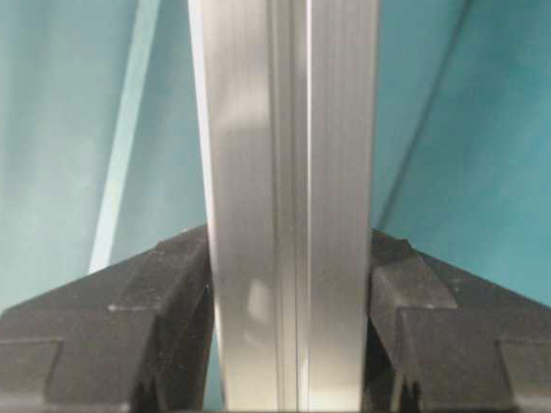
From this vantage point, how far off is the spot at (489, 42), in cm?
That's 40.0 centimetres.

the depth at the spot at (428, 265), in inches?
Approximately 4.2 inches.

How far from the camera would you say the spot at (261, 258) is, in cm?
Estimated at 11.2 centimetres.

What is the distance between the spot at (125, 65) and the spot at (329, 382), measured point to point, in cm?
I'd say 32.1 centimetres.

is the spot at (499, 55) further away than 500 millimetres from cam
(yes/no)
no

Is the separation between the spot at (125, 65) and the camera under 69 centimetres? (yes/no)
yes

